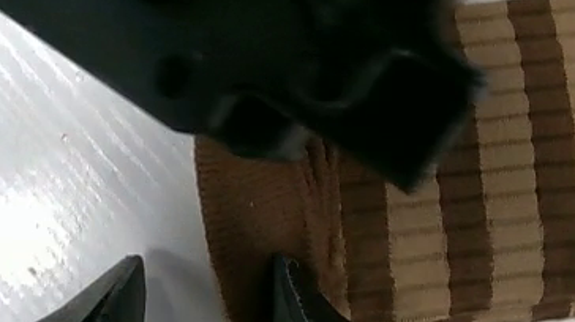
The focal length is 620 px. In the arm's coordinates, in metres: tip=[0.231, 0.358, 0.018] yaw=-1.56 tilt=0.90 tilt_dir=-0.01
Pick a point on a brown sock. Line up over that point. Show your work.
Brown sock: pixel (571, 205)
Going straight down, the gripper lands at: (205, 274)
Offset right in the picture ≈ 0.091 m
Offset up in the picture ≈ 0.017 m
Picture right, in the arm's axes = (cos(yaw), sin(yaw)) = (cos(-1.56), sin(-1.56)) = (0.011, -1.000)
Picture up, in the arm's axes = (-sin(yaw), cos(yaw)) = (1.000, 0.011)
Move = offset right × picture right + offset up × picture up = 0.091 × (0.011, -1.000) + 0.017 × (1.000, 0.011) = (0.018, -0.091) m
Goal = tip + move = (0.231, 0.358) + (0.018, -0.091) = (0.249, 0.267) m
Distance to move = √(0.018² + (-0.091)²) = 0.093 m
Lined up before moving (within 0.02 m)? 0.093 ≥ 0.02, so no
